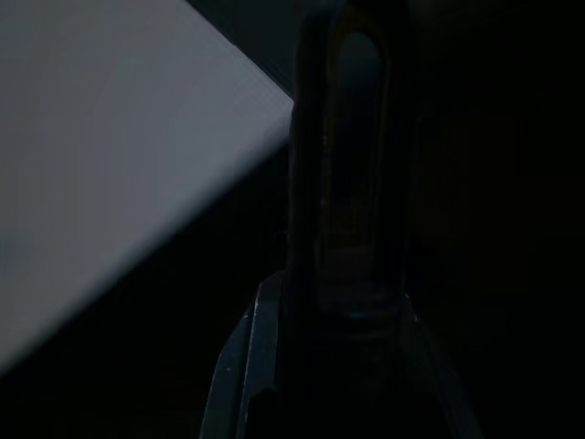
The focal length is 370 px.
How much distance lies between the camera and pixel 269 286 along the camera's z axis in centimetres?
8.2

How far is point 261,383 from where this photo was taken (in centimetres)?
6.5

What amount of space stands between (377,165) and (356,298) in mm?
24

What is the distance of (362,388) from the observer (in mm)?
66

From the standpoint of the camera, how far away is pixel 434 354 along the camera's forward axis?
0.072 meters

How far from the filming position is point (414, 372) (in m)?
0.068

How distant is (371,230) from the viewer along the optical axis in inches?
2.64

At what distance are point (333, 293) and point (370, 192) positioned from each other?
0.019m

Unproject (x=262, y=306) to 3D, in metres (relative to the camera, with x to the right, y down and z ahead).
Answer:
(-0.005, 0.019, 0.077)

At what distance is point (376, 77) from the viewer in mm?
61

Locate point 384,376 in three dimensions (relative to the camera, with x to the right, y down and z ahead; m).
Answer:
(0.018, 0.029, 0.067)

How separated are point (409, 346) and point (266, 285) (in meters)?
0.032

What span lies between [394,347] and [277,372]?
0.073 feet

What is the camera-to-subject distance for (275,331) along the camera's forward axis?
0.235ft

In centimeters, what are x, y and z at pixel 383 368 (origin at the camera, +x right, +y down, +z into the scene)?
(1.8, 2.8, 6.8)

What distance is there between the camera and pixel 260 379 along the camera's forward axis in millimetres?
65
